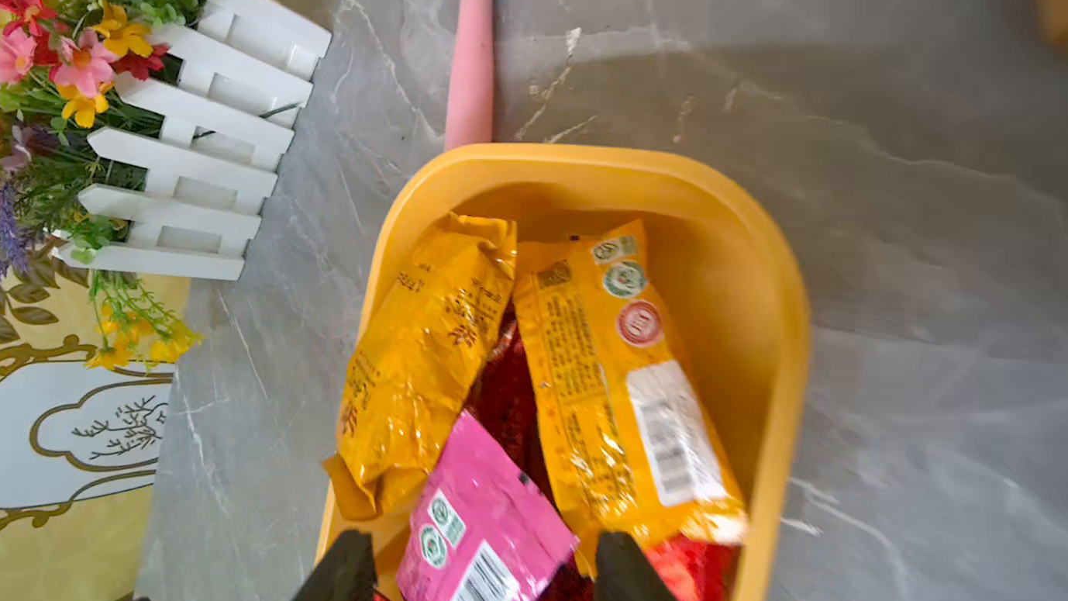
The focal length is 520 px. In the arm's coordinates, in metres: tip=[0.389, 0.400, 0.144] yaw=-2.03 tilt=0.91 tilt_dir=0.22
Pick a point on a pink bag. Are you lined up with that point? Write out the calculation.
Pink bag: pixel (491, 544)
Going straight down, the gripper lands at: (650, 485)
Gap right in the image ≈ -0.046 m
Gap up in the image ≈ -0.020 m
Image right, in the arm's axes = (cos(yaw), sin(yaw)) = (cos(-2.03), sin(-2.03)) = (-0.443, -0.896)
Image up, in the arm's axes = (-sin(yaw), cos(yaw)) = (0.896, -0.443)
Move = gap right · image right + gap up · image up = -0.046 · (-0.443, -0.896) + (-0.020) · (0.896, -0.443) = (0.002, 0.050) m
Target = tip + move = (0.389, 0.400) + (0.002, 0.050) = (0.391, 0.450) m
Length of the move = √(0.002² + 0.050²) = 0.050 m
Lined up (within 0.02 m)? 0.050 ≥ 0.02, so no
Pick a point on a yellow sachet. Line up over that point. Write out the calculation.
Yellow sachet: pixel (636, 463)
Going straight down, the gripper lands at: (650, 485)
Gap right in the image ≈ -0.003 m
Gap up in the image ≈ 0.005 m
Image right, in the arm's axes = (cos(yaw), sin(yaw)) = (cos(-2.03), sin(-2.03)) = (-0.443, -0.896)
Image up, in the arm's axes = (-sin(yaw), cos(yaw)) = (0.896, -0.443)
Move = gap right · image right + gap up · image up = -0.003 · (-0.443, -0.896) + 0.005 · (0.896, -0.443) = (0.006, 0.000) m
Target = tip + move = (0.389, 0.400) + (0.006, 0.000) = (0.395, 0.400) m
Length of the move = √(0.006² + 0.000²) = 0.006 m
Lined up before moving (within 0.02 m)? 0.006 < 0.02, so yes
